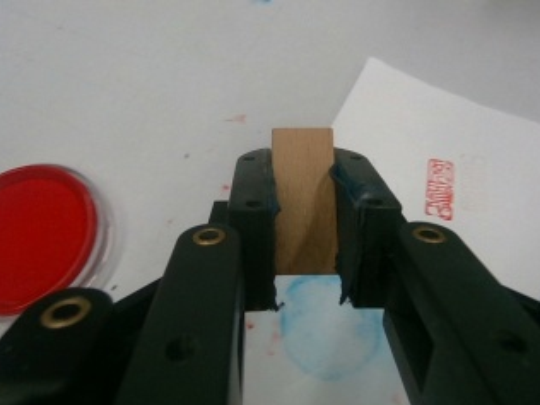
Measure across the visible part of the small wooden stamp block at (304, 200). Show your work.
True size ≈ 4.0 cm
Edge pixels: (302, 129), (307, 273)
Size in pixels = sqrt((307 - 302)^2 + (273 - 129)^2) = 144 px
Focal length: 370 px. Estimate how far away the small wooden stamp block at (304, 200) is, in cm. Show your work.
Depth = focal length * true size / size in pixels = 370 * 4.0 / 144 = 10.3 cm
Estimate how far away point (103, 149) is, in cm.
20.9
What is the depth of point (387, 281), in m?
0.086
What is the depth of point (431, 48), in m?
0.222
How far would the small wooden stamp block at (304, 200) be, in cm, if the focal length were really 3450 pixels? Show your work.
Depth = focal length * true size / size in pixels = 3450 * 4.0 / 144 = 95.8 cm
